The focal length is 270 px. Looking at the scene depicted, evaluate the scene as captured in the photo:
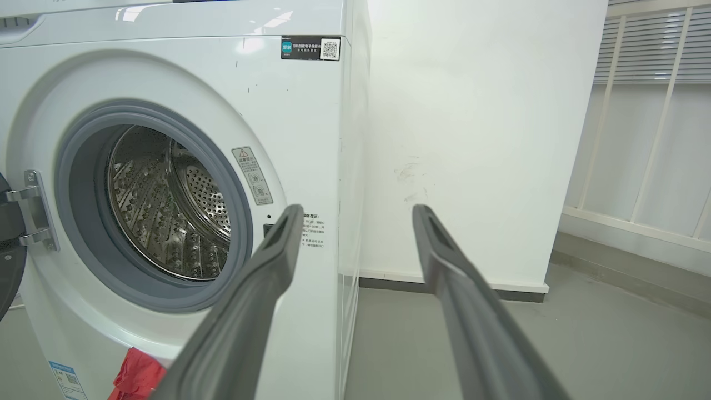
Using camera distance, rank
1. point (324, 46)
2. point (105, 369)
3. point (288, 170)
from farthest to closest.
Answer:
point (105, 369) → point (288, 170) → point (324, 46)

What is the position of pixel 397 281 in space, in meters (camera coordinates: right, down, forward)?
(0.171, 0.327, 1.070)

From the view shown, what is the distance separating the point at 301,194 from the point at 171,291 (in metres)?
0.345

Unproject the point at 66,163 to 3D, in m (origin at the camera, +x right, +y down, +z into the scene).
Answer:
(-0.444, -0.054, 0.402)

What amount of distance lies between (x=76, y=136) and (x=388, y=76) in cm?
78.7

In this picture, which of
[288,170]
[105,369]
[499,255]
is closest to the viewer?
[288,170]

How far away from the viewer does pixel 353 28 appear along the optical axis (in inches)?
13.58

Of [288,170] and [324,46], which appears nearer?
[324,46]

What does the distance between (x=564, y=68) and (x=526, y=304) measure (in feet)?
2.682

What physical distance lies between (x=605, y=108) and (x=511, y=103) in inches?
29.44

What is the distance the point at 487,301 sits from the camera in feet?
0.232

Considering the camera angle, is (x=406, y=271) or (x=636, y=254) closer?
(x=406, y=271)

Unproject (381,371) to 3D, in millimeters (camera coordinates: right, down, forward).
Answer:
(73, 469, 728)

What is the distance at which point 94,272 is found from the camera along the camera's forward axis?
17.83 inches

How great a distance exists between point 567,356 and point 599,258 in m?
0.677

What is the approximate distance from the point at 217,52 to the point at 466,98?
0.779 meters

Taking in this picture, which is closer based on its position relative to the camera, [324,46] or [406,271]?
[324,46]

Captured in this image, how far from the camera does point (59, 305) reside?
0.462m

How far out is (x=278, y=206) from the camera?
377 mm

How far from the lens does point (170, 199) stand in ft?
2.528

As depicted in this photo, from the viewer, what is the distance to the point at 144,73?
0.345m

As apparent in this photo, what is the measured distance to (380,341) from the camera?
0.831 metres

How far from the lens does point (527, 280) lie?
39.39 inches
